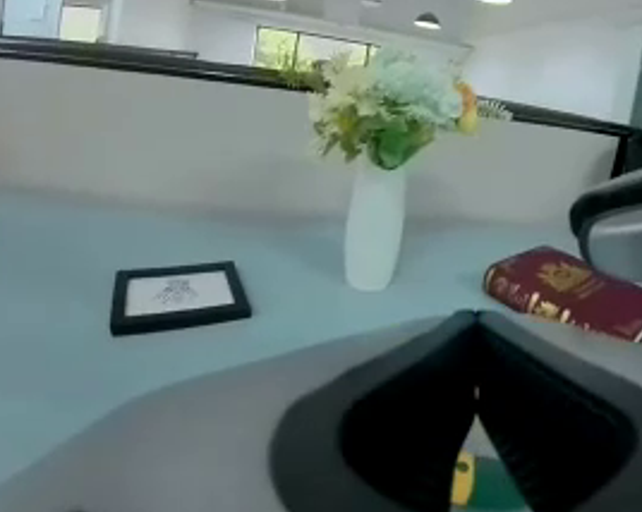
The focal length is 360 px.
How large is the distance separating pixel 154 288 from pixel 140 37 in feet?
19.157

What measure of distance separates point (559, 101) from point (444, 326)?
4.978 m

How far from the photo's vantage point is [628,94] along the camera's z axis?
2.687 metres

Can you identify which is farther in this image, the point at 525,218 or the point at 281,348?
the point at 525,218

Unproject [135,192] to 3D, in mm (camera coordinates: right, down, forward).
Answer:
(-361, -102, 722)

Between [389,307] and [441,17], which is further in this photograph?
[441,17]

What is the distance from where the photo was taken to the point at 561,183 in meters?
0.731

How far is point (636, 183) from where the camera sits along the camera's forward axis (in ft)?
0.434

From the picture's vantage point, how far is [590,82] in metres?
3.058

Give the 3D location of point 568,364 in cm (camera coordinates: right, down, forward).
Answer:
(5.0, 2.7, 6.8)

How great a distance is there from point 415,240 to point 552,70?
15.184 ft

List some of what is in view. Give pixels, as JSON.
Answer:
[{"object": "fan", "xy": [461, 484]}]

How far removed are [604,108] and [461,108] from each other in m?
4.207

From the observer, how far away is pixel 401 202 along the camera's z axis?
1.541ft

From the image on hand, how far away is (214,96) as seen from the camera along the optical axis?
640 millimetres

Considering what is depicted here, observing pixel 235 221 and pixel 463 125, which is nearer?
pixel 463 125

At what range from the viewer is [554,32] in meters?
3.348

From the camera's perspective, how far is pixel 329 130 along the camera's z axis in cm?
39.4
